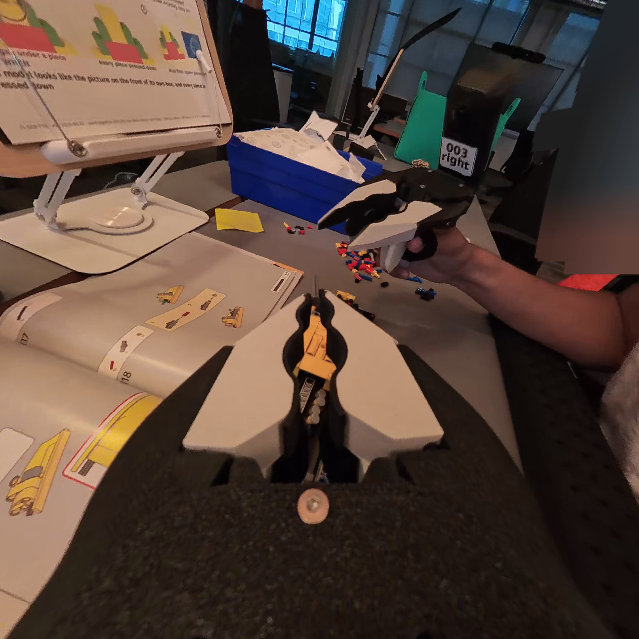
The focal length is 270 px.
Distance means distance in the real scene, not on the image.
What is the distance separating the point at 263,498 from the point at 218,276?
34.5cm

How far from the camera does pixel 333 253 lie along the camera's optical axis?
0.481m

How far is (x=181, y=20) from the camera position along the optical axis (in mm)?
321

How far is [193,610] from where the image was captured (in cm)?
3.8

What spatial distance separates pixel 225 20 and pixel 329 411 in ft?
2.561

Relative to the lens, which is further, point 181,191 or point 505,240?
point 505,240

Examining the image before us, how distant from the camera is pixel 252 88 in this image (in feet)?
3.934

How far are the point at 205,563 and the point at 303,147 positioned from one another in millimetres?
664

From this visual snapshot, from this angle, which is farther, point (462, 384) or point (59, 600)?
point (462, 384)

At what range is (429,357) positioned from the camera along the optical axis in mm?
340

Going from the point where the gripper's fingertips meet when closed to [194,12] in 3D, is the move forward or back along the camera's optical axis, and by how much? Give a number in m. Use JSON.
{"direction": "forward", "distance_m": 0.182}

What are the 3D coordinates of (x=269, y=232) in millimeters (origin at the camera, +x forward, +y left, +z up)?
(482, 89, 157)

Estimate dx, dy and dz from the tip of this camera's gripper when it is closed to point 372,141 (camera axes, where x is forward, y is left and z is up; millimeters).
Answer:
(1097, -249, 813)

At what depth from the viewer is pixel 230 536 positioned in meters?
0.046

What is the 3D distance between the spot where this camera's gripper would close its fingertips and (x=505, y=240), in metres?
1.071

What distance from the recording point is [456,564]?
4.3 centimetres

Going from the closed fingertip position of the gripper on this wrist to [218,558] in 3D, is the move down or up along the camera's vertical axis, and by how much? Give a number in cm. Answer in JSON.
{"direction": "down", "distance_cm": 5.3}

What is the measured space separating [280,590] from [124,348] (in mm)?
242

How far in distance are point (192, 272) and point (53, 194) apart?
0.541ft

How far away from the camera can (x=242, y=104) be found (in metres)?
1.142

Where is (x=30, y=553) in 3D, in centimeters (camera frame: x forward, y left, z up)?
(14.0, 15.1, -12.3)

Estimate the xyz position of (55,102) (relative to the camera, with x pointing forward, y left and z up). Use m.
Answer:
(0.222, 0.219, 0.179)

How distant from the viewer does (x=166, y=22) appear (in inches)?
11.94

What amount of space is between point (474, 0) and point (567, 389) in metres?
7.440

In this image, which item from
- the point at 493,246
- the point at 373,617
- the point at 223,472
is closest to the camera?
the point at 373,617

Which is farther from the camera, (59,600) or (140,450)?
(140,450)

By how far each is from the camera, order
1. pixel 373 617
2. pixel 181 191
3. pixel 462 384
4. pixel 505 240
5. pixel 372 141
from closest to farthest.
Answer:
pixel 373 617 < pixel 462 384 < pixel 181 191 < pixel 505 240 < pixel 372 141
